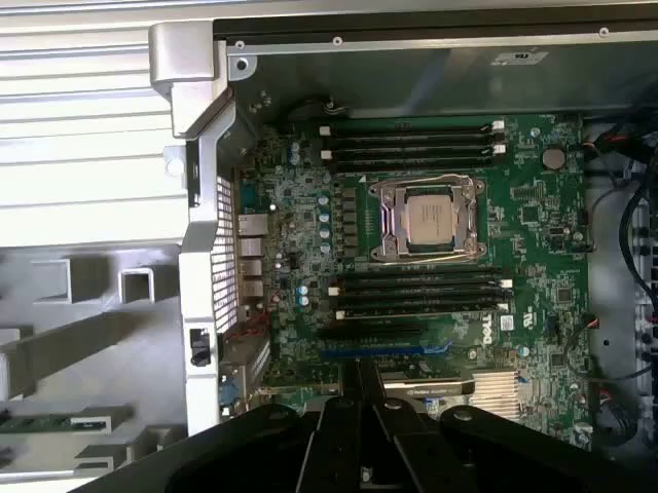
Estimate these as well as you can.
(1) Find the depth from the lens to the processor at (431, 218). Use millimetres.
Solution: 350 mm
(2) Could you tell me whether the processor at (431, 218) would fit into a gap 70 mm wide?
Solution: Yes
